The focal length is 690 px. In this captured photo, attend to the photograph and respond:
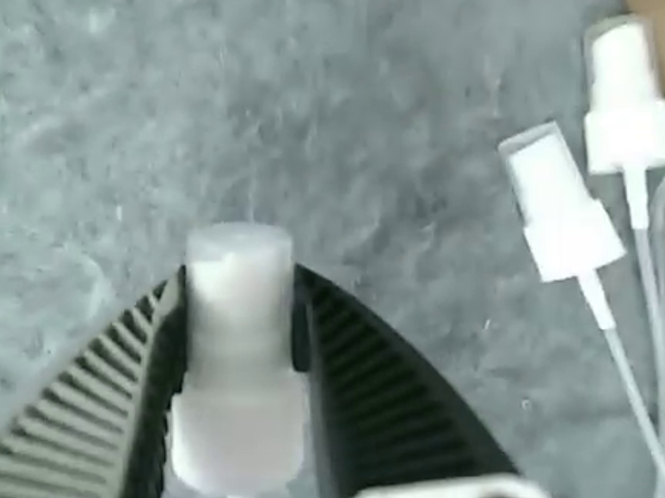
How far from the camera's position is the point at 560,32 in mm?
214

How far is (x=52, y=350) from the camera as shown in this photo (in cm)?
20.0

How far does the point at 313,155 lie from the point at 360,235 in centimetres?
2.8

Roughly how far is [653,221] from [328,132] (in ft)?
0.317

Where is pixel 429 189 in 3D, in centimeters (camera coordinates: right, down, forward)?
(2.9, -1.8, 20.9)

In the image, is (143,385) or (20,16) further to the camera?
(20,16)

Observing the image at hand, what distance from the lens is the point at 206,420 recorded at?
131mm

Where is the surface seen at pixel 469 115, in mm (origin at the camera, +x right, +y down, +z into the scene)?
(41, -40, 211)

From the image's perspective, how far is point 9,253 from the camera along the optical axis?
7.93 inches

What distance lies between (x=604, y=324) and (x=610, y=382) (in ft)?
0.054

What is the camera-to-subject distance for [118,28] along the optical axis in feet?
0.683

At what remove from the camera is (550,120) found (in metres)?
0.212

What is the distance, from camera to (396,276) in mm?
207

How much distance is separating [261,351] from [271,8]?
124 millimetres

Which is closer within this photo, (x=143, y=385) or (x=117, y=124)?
(x=143, y=385)

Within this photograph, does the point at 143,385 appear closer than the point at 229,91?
Yes

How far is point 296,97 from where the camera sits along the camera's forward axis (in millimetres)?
209

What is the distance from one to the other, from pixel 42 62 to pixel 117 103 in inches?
1.08

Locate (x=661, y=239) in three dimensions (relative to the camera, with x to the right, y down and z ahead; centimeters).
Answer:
(9.4, -0.3, 20.8)

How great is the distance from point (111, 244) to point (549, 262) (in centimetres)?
13.0

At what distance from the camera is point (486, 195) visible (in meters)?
0.210
